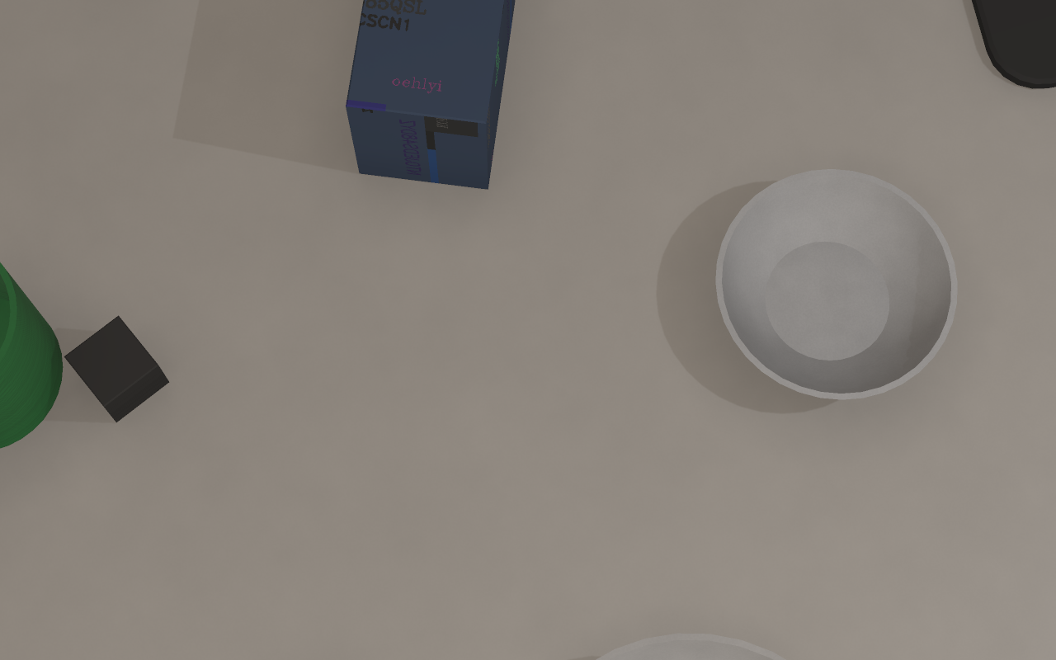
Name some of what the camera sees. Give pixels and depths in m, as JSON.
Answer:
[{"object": "cube", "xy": [117, 369], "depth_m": 0.931}]

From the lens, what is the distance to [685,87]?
1008 millimetres

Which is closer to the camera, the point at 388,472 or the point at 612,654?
the point at 612,654

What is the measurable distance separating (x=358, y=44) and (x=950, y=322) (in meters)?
0.31

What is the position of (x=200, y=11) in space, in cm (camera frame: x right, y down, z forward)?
(-16.8, -16.3, 101.8)

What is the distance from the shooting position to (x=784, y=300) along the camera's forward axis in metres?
0.97

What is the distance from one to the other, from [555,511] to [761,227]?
0.17 meters

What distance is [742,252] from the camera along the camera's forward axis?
96.3 centimetres

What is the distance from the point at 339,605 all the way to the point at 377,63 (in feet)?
0.83

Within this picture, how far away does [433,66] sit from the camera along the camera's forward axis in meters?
0.92

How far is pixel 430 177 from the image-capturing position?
0.98 m

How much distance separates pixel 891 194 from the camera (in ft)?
3.15

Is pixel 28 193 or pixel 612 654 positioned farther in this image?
pixel 28 193

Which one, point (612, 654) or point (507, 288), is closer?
point (612, 654)

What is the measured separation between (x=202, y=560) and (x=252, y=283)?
0.14 meters

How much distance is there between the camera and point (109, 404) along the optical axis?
3.046 ft

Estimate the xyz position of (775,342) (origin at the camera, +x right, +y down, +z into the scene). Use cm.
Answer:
(12.0, 0.6, 96.3)

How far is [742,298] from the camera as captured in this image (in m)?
0.96
